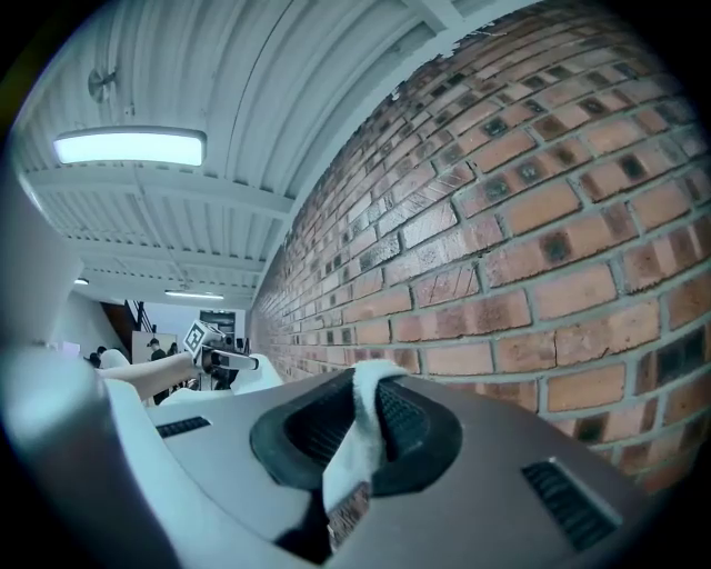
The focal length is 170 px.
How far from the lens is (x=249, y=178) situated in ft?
3.696

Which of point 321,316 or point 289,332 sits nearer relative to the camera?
point 321,316

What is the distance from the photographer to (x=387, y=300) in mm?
364

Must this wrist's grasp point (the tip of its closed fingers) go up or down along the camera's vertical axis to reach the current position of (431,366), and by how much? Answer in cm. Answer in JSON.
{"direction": "down", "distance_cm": 8.5}

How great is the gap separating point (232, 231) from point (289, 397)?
2.365 m

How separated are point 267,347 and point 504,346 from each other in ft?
6.129

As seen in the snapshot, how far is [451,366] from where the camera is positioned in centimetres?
23.5

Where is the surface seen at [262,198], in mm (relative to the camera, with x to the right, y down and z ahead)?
(-850, -781, 1258)

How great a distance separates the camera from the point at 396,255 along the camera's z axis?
357 mm

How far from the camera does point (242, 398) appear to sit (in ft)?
0.197

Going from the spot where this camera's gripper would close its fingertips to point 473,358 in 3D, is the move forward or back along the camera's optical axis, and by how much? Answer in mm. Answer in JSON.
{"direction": "forward", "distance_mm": 104}

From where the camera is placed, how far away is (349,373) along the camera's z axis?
100mm

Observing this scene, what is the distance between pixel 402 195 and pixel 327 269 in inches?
14.34

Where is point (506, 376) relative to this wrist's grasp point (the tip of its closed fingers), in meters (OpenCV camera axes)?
(0.208, 0.070, 0.063)

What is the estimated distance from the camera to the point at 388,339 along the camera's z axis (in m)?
0.349

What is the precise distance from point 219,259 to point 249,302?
4.879 feet

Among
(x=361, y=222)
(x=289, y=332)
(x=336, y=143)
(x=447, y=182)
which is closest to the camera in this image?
(x=447, y=182)

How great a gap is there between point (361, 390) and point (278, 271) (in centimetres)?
140.8

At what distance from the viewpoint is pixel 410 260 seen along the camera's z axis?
0.326 metres

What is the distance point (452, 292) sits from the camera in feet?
0.828

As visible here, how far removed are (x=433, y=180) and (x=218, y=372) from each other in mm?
600

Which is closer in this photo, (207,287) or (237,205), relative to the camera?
(237,205)

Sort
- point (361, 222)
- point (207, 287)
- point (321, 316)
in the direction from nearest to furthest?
point (361, 222)
point (321, 316)
point (207, 287)

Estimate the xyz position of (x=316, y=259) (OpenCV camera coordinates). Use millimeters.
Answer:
(-185, -117, 699)

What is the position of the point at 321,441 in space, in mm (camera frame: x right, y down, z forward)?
(-19, 78, 65)

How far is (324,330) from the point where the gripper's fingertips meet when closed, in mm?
493
